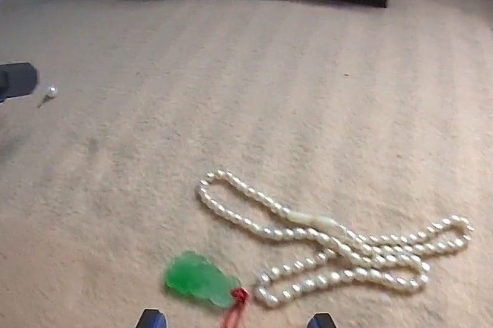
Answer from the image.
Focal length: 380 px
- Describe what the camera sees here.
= Some jewellery is lying on a plain beige surface that looks like carpet or fabric. A string of white pearl-like beads is looped over itself, with a carved green piece on a red cord beside it. Off to the left there is a small item with a single white bead, near a dark object at the edge of the view.
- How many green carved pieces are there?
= There is one green carved piece.
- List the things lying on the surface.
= White bead strand, green pendant with red cord, small single-bead item
- I'd like to know the width of the green jade pendant @ (200,280). (Unit: millimeters) Just the number.
= 17
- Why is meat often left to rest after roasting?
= Resting lets the juices settle back through the meat, so less runs out when it is carved.
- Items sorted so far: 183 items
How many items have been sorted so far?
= 183 items
